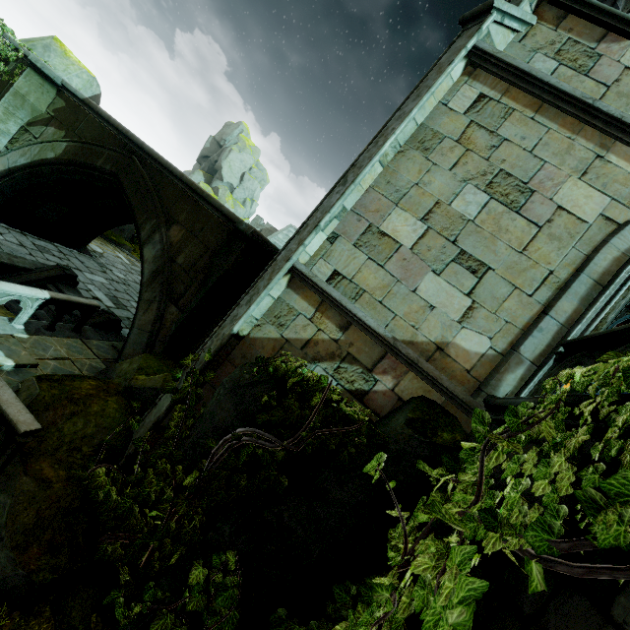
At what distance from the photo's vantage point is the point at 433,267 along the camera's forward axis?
15.7 ft

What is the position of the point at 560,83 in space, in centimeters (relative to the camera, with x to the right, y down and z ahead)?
(365, -345, 469)

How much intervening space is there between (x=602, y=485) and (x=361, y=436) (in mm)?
2422

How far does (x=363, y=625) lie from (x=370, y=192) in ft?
16.7

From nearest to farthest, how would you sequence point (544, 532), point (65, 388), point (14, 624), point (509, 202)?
point (544, 532), point (14, 624), point (509, 202), point (65, 388)

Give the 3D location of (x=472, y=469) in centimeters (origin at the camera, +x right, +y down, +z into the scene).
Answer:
(128, 125, 256)

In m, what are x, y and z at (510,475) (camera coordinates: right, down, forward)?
(1.45, 1.20, 2.34)

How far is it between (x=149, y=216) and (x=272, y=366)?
6.71 m

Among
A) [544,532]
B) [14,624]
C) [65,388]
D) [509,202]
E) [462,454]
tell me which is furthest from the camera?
[65,388]

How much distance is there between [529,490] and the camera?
104 inches

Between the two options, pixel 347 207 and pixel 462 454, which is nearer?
pixel 462 454

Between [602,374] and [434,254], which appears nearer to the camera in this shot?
[602,374]

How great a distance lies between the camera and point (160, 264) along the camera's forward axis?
325 inches

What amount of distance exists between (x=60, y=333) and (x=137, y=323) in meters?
1.71

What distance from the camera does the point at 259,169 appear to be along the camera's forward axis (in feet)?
162

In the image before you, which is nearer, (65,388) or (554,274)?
(554,274)

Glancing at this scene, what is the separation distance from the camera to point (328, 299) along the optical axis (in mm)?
4965

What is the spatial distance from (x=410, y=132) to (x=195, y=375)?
5.14m

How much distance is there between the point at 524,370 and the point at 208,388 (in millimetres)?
4700

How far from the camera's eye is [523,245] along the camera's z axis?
4.61m

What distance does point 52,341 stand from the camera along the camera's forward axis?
23.6 ft

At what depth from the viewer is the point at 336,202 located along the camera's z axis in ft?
16.2

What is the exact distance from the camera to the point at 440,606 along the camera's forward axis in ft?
5.93
